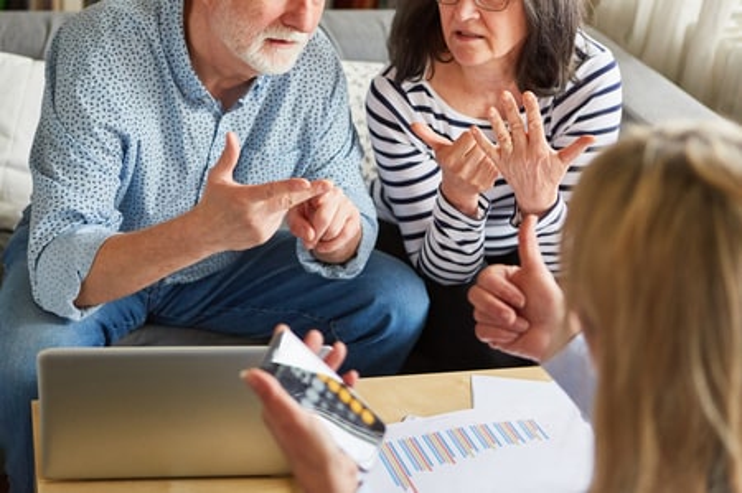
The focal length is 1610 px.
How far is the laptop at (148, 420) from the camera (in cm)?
216.5
